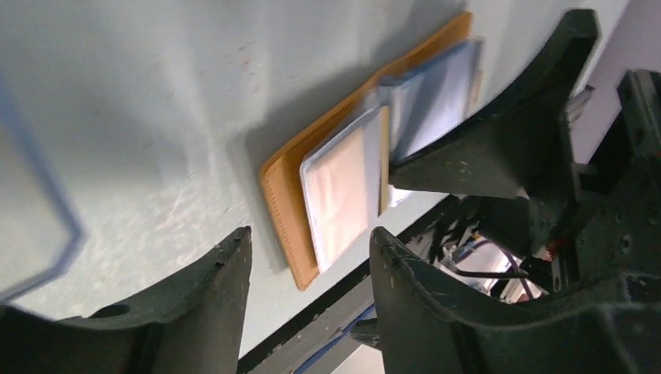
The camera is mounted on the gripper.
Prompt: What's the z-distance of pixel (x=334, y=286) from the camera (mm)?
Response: It's about 295 mm away.

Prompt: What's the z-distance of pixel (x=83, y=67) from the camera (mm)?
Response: It's about 100 mm away.

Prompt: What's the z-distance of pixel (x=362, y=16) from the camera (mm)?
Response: It's about 168 mm away.

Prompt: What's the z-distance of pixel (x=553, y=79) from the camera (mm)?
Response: It's about 164 mm away.

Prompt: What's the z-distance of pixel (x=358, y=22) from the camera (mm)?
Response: It's about 168 mm away.

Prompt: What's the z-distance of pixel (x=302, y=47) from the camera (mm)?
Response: It's about 152 mm away.

